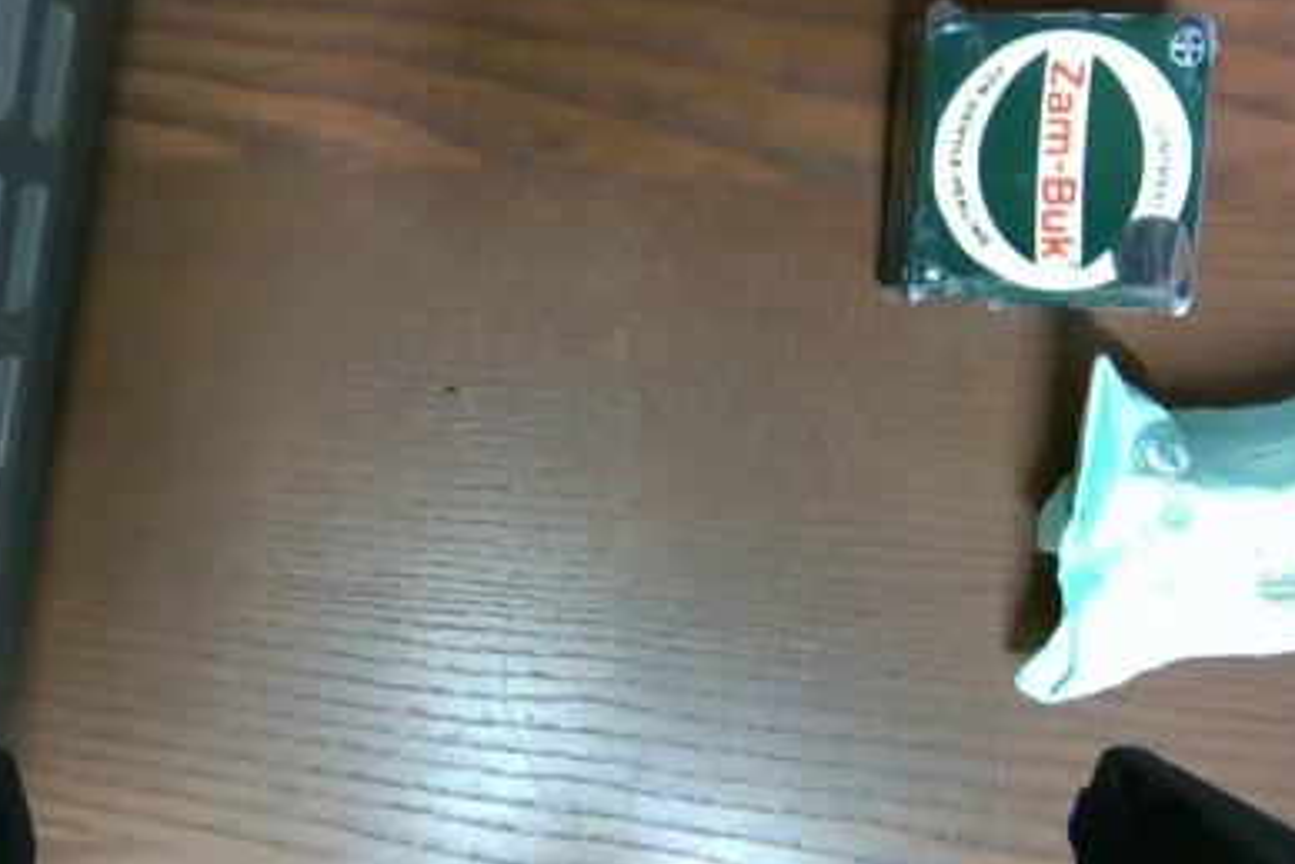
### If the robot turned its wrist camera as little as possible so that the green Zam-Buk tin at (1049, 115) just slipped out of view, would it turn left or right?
left

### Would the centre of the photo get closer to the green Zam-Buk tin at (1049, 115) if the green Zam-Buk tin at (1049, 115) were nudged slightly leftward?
yes

